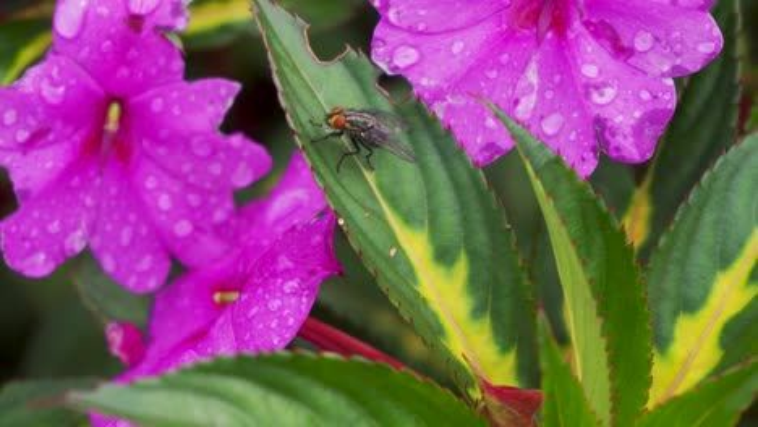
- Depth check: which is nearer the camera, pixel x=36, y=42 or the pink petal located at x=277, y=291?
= pink petal located at x=277, y=291
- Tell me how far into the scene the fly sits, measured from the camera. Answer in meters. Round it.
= 0.20
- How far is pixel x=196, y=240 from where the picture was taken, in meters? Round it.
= 0.22
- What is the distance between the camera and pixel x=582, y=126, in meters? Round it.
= 0.20
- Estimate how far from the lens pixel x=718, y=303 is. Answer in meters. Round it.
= 0.20
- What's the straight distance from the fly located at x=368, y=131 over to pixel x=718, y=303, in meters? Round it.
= 0.04
